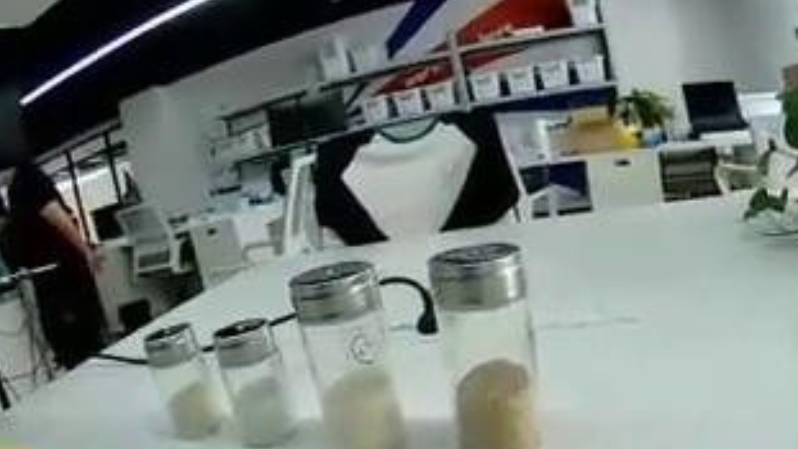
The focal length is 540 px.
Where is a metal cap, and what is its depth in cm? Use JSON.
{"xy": [478, 275], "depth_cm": 27.9}
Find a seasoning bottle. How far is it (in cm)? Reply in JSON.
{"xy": [337, 296], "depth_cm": 31.5}
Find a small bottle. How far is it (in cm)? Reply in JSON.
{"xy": [245, 347], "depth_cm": 36.8}
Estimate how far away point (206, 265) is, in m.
3.47
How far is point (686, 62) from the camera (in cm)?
399.7
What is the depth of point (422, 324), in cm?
55.0
